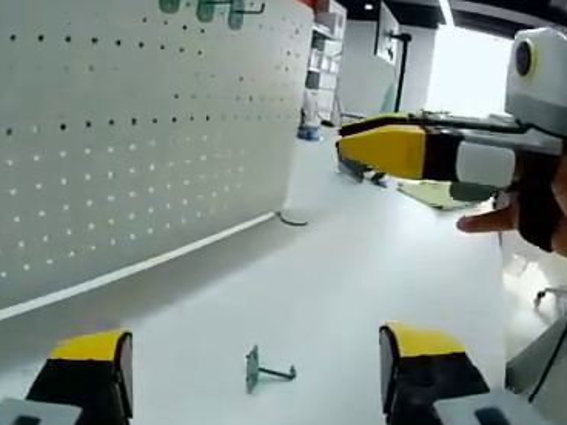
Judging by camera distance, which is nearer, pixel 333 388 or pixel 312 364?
pixel 333 388

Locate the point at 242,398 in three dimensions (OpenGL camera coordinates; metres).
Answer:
(-0.029, -0.151, -0.232)

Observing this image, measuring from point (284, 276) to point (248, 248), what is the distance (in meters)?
0.078

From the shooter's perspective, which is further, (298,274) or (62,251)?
(298,274)

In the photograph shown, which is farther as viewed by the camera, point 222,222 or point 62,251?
point 222,222

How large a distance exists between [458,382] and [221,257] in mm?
380

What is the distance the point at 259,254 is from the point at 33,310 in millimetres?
301

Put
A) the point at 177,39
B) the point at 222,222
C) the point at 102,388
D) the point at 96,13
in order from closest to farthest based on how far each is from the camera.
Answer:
the point at 102,388 < the point at 96,13 < the point at 177,39 < the point at 222,222

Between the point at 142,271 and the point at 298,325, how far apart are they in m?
0.191

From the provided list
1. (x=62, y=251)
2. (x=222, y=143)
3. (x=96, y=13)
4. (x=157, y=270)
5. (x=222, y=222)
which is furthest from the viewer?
(x=222, y=222)

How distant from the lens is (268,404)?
231mm

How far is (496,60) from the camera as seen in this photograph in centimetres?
423.8

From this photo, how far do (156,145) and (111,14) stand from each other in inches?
5.77

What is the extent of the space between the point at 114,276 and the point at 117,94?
20.2 centimetres

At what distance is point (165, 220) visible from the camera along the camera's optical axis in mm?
374

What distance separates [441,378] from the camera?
0.251 feet

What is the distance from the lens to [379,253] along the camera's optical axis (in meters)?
0.513

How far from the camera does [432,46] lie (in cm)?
469.4

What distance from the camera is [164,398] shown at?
0.702 feet

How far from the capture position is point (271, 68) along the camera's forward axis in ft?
1.441

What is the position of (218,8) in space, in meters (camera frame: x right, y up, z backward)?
(-0.071, 0.233, -0.315)

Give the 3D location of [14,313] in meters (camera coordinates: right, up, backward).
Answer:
(-0.259, -0.109, -0.229)

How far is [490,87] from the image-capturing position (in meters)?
4.380
